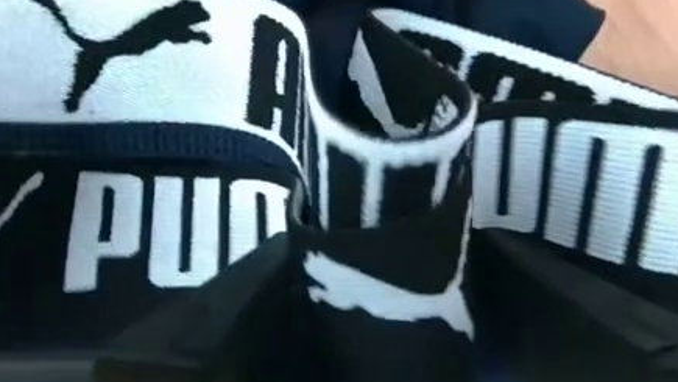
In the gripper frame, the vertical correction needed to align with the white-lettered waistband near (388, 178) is 3cm up.
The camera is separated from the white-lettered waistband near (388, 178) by 7cm.
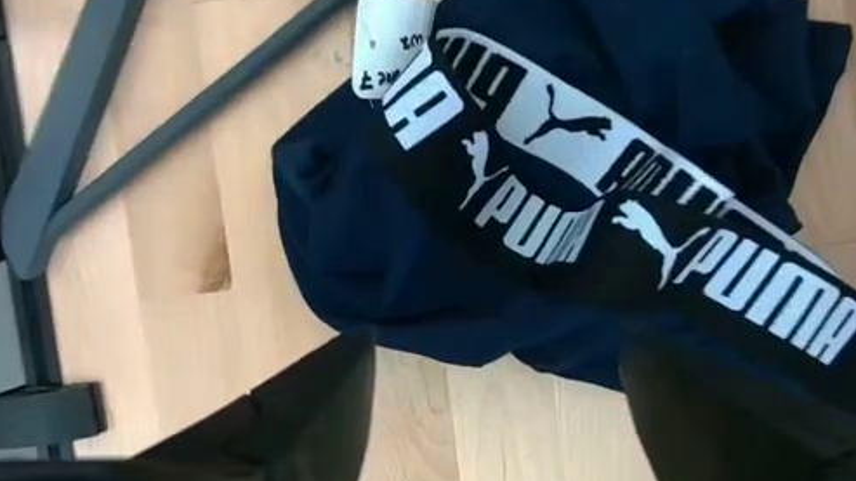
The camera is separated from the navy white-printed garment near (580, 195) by 22cm.
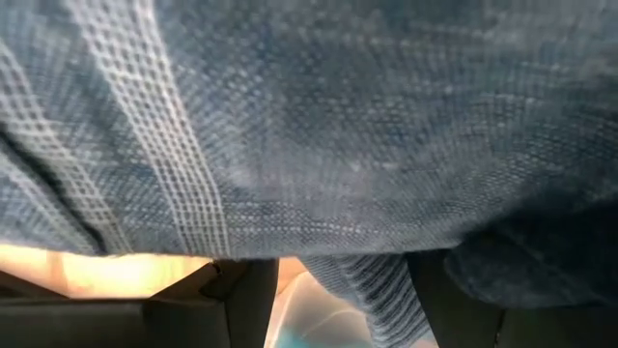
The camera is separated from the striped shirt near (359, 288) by 9cm.
